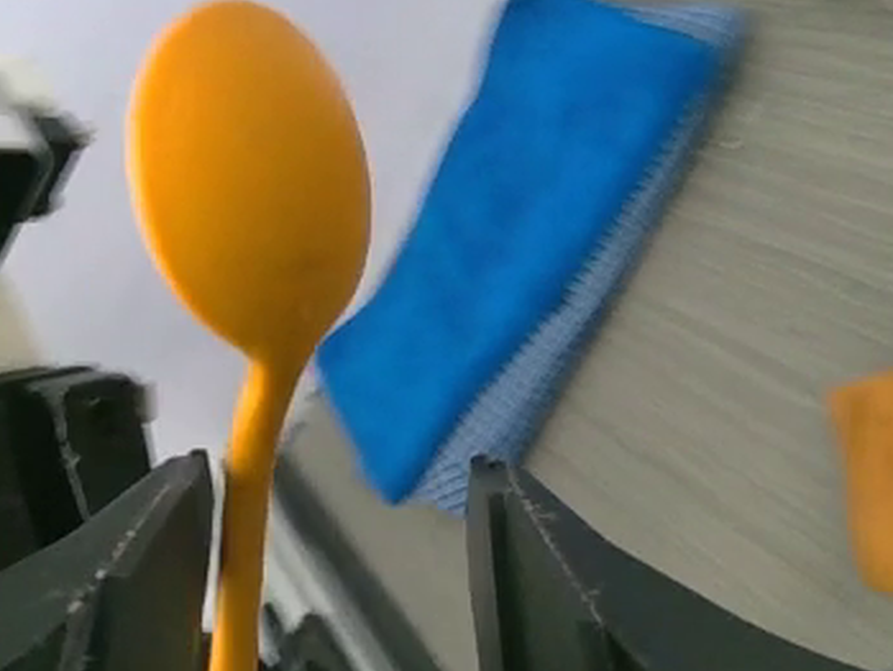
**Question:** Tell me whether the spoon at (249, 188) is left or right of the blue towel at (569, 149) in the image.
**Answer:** left

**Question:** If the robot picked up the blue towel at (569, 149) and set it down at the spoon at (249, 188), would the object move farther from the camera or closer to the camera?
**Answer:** closer

